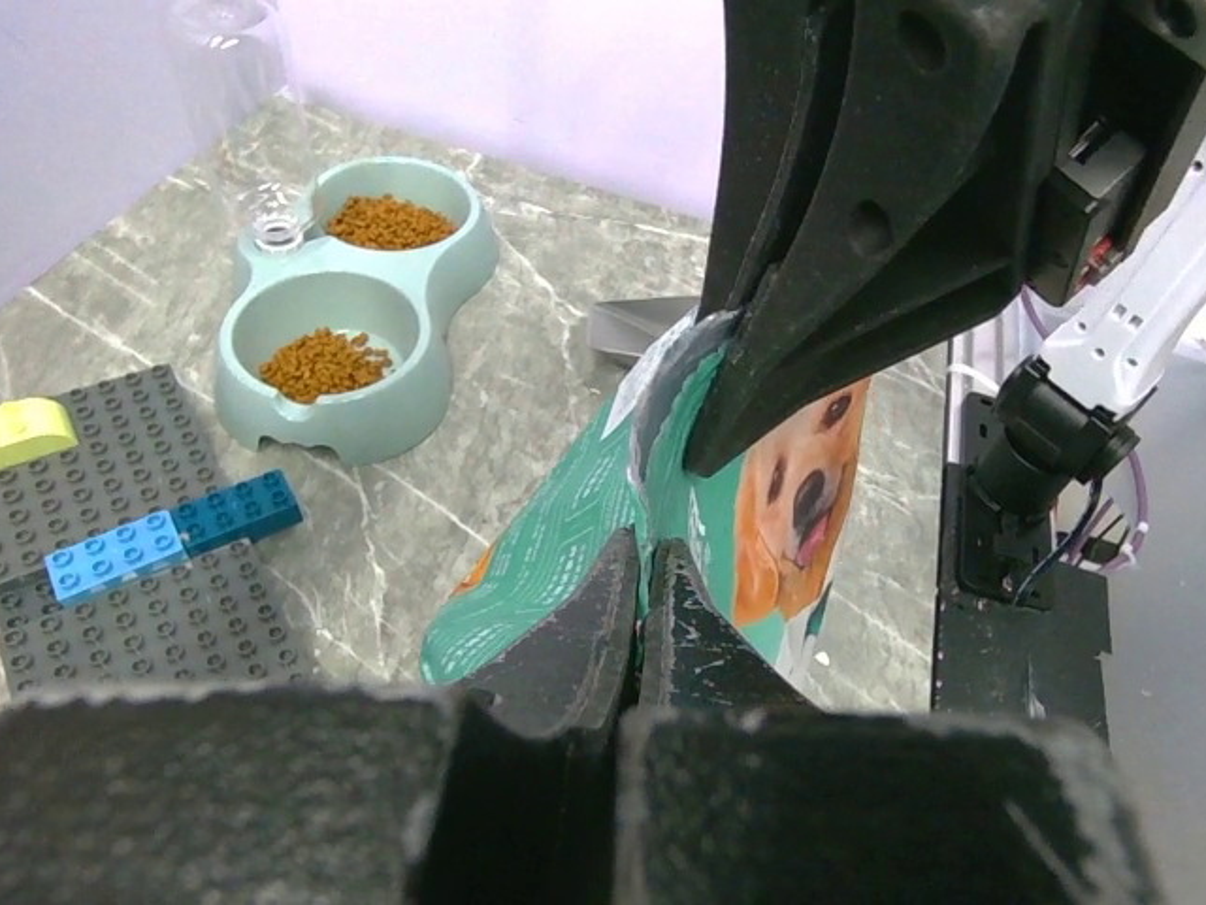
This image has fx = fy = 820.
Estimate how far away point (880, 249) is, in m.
0.123
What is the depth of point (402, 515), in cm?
53.4
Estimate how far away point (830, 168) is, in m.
0.122
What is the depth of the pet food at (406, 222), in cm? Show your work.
Actual size ≈ 9.7 cm
Endpoints: (328, 222), (451, 222)
Size in the image = 451 - 328 = 123 px
Depth = focal length * actual size / size in the image = 820 * 9.7 / 123 = 64.7 cm
